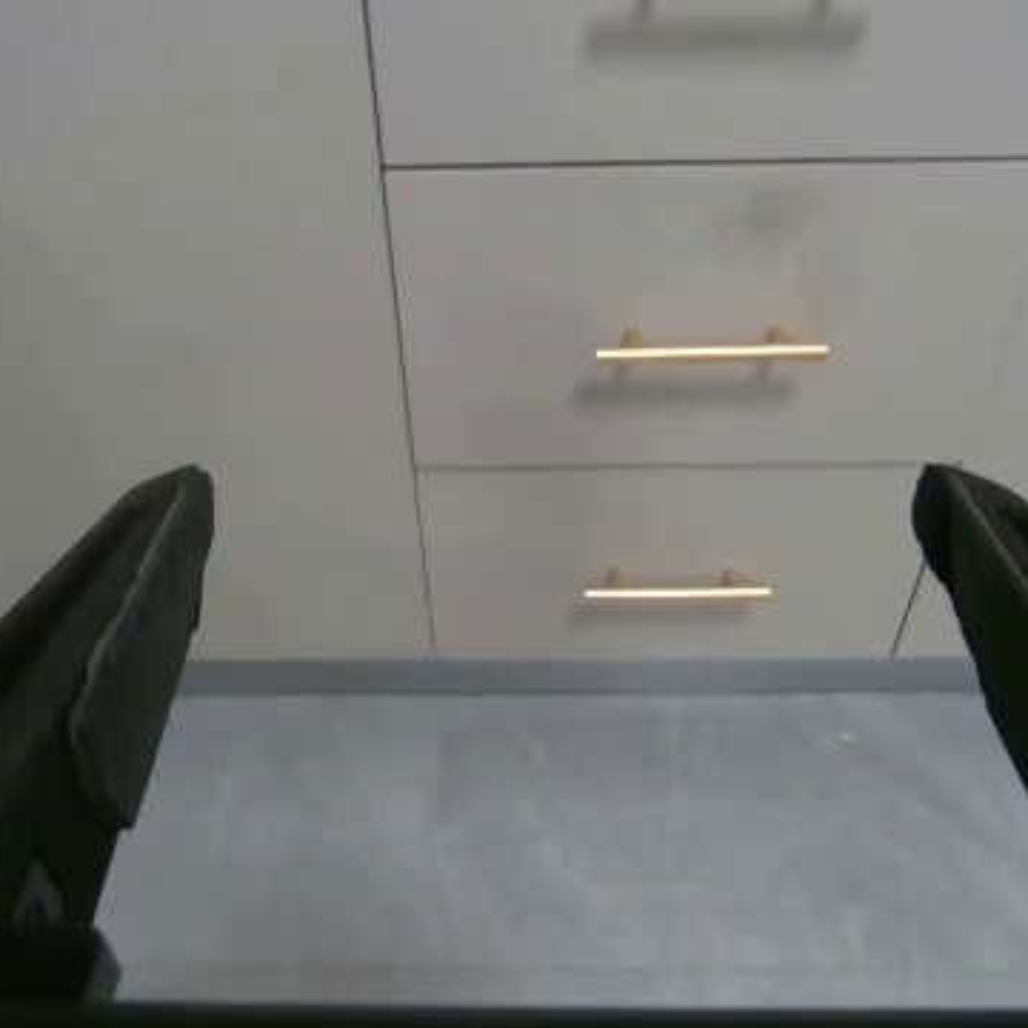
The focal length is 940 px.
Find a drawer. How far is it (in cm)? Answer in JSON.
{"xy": [863, 255], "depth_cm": 57.4}
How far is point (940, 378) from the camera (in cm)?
62.9
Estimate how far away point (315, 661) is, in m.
0.814
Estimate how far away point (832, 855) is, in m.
0.775
